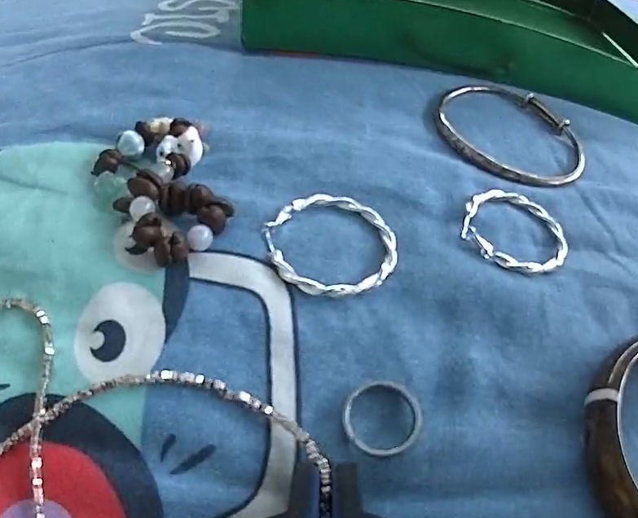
If you measured from the camera, would pixel (434,281) or pixel (425,3) be closer? pixel (434,281)
Find the depth of pixel (445,189). 17.9 cm
Pixel (614,235): less than 11 cm from camera? Answer yes or no. no
depth of pixel (380,118) relative to pixel (239,423), how much more 8.4 cm
dist pixel (236,375) to pixel (239,423)? 1.3 cm
